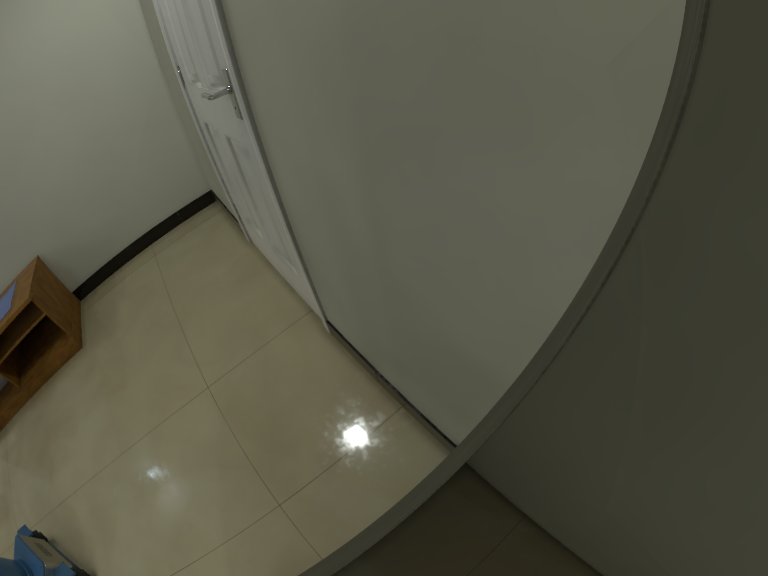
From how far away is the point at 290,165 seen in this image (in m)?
0.66

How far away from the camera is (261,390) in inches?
49.23

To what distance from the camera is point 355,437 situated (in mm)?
1108

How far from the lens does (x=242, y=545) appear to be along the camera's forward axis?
33.43 inches

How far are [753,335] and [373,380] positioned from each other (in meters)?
1.20

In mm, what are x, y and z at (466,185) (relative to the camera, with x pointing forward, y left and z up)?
(320, -85, 105)

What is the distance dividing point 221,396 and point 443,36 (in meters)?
1.44

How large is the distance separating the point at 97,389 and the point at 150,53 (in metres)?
1.97

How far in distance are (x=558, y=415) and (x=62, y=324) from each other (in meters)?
2.41

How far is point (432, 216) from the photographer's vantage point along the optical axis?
1.302 ft

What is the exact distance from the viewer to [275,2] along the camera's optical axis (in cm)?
33.4

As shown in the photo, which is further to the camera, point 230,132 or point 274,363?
point 274,363

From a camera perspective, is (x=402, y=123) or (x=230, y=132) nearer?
(x=402, y=123)

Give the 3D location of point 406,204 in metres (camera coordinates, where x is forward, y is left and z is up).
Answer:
(0.424, -0.030, 0.110)

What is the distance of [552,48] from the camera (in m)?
0.16

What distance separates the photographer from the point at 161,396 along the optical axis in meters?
1.24

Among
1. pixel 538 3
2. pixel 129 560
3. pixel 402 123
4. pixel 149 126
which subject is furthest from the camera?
pixel 149 126

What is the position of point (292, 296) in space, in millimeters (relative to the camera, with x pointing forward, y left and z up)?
(1549, 443, -41)

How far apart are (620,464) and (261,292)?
1.59 meters

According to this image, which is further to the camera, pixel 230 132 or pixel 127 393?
pixel 127 393

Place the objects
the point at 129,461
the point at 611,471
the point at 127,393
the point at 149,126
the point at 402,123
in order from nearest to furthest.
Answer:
the point at 402,123 → the point at 611,471 → the point at 129,461 → the point at 127,393 → the point at 149,126

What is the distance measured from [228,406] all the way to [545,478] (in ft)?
3.90

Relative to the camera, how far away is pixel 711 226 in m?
0.14
